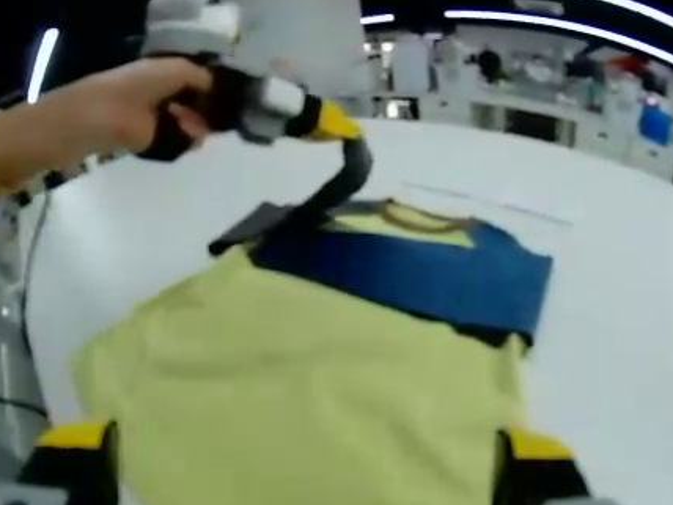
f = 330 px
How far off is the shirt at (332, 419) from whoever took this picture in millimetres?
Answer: 192 mm
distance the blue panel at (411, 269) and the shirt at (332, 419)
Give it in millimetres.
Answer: 174 mm
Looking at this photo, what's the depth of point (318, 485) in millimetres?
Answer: 153 mm
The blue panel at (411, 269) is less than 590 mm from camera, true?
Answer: yes
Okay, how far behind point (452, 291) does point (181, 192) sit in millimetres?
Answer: 362 mm
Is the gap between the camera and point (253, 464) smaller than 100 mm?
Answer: no
